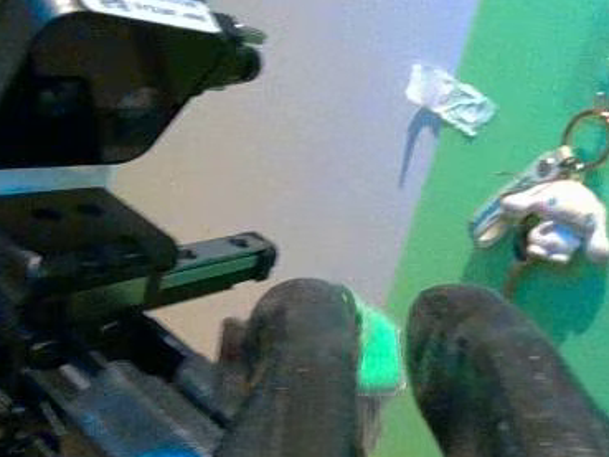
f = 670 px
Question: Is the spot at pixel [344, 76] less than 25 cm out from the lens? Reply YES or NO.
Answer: NO

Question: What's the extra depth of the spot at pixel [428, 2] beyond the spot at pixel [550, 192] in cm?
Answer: Something like 8.7 cm.

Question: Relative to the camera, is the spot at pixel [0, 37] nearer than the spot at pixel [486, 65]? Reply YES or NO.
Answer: YES

